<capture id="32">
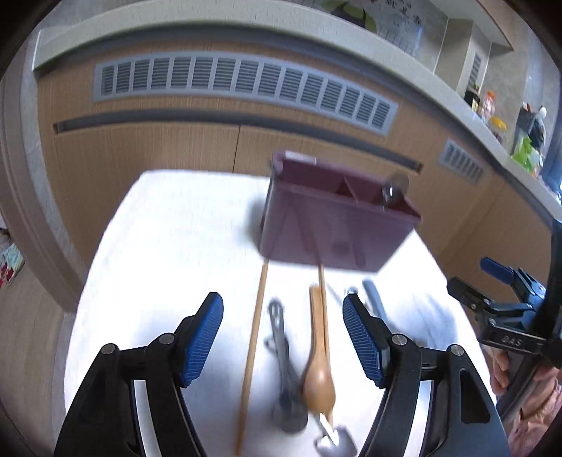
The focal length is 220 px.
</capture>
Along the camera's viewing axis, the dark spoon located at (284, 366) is 17.1 centimetres out.
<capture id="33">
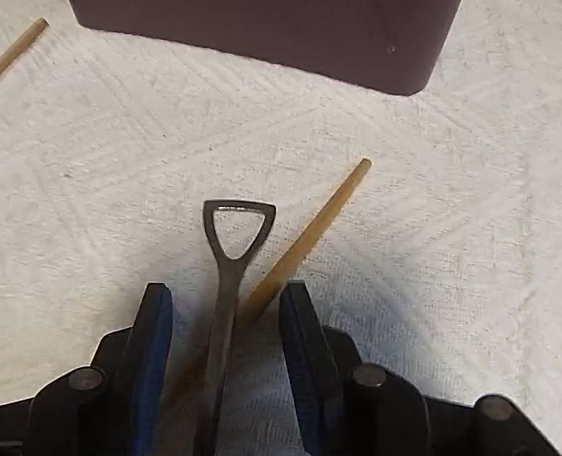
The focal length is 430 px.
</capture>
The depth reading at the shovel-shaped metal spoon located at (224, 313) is 12.7 centimetres.
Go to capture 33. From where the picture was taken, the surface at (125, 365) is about 8.4 centimetres away.
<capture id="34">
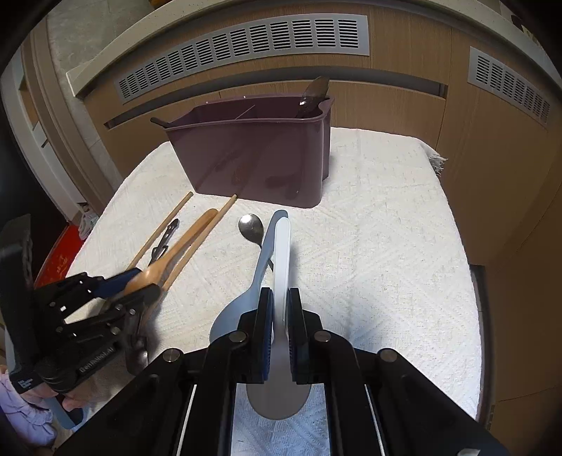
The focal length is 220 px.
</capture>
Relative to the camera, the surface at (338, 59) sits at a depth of 25.9 centimetres.
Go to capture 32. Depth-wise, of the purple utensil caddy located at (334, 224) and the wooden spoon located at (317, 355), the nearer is the wooden spoon.
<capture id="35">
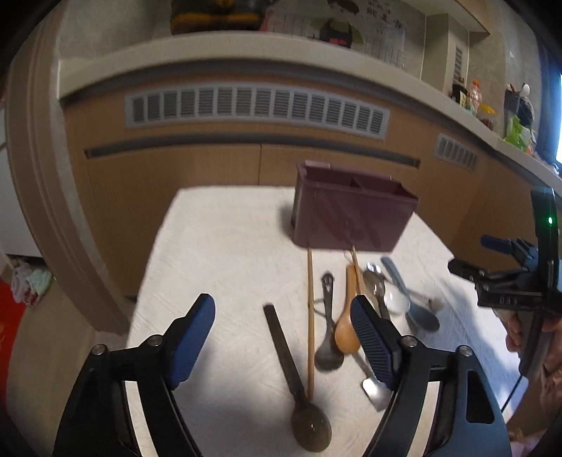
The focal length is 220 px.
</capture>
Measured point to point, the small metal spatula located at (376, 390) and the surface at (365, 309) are 14.0 centimetres apart.
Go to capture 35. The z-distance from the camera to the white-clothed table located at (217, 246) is 30.1 centimetres.
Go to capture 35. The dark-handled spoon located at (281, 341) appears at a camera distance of 19.9 centimetres.
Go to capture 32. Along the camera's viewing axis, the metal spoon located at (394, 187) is 26.1 centimetres out.
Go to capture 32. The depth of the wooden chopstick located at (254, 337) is 18.6 centimetres.
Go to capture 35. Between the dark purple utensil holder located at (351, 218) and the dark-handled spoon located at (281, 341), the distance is 18.5 centimetres.
